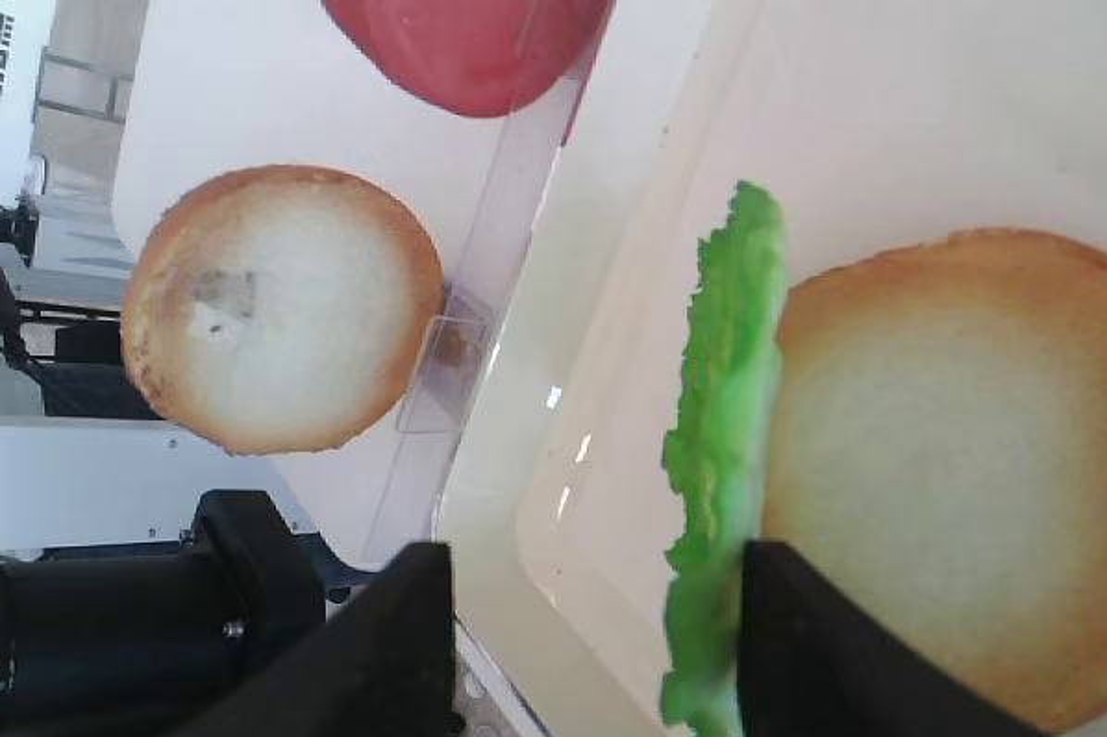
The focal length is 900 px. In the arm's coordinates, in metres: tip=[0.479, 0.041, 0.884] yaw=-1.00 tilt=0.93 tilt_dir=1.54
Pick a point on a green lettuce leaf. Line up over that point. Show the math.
Green lettuce leaf: at (713, 452)
Where the gripper would land: (891, 573)
Gap right in the image ≈ 0.011 m, ignoring height (the point only appears left of the landing spot because of the viewpoint)
Gap up in the image ≈ 0.020 m
Image right, in the arm's axes = (cos(yaw), sin(yaw)) = (cos(-1.00), sin(-1.00)) = (0.540, -0.841)
Image up, in the arm's axes = (-sin(yaw), cos(yaw)) = (0.841, 0.540)
Move = gap right × image right + gap up × image up = 0.011 × (0.540, -0.841) + 0.020 × (0.841, 0.540) = (0.023, 0.002) m
New position = tip + move = (0.479, 0.041) + (0.023, 0.002) = (0.502, 0.043) m
Distance to move = √(0.023² + 0.002²) = 0.023 m
Lined up before the move (within 0.02 m)? 0.023 ≥ 0.02, so no
